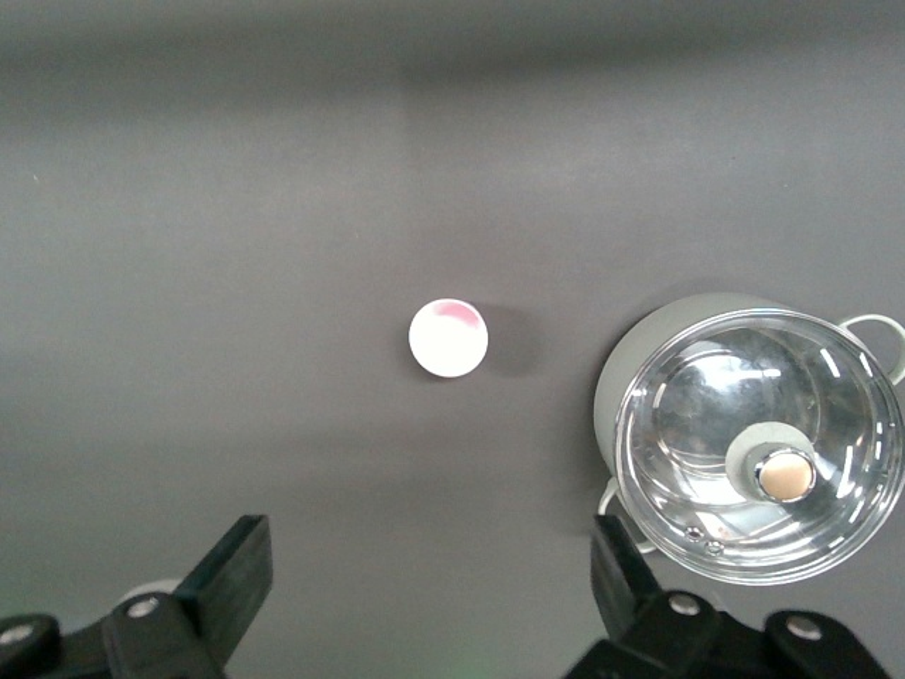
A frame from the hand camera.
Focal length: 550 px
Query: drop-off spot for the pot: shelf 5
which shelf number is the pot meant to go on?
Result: the pot should go on shelf 5.
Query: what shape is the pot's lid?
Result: the lid is round.
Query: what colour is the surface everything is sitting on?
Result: grey
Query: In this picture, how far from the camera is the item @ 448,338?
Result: It's about 0.601 m away.
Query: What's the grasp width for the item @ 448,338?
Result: I'd put it at 0.087 m.
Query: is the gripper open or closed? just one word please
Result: open
